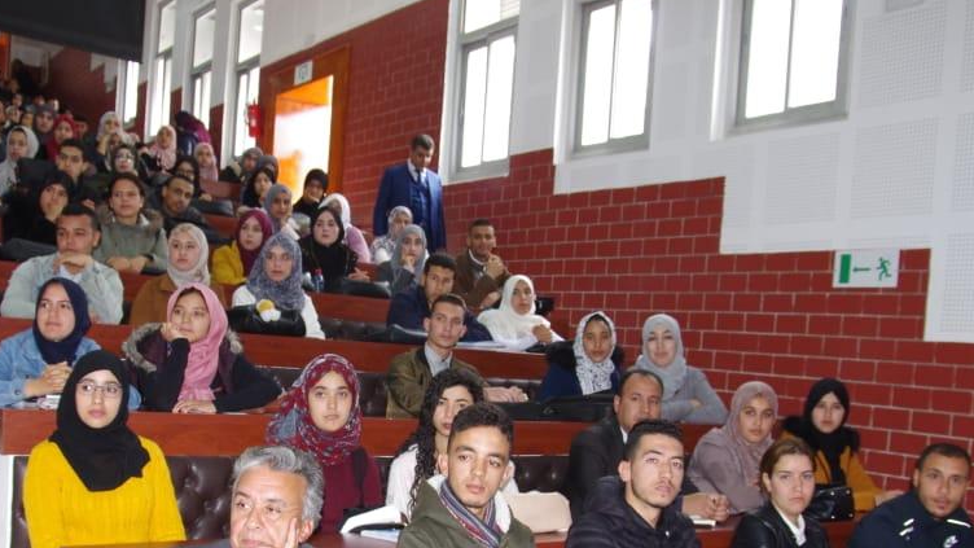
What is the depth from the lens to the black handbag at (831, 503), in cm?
375.8
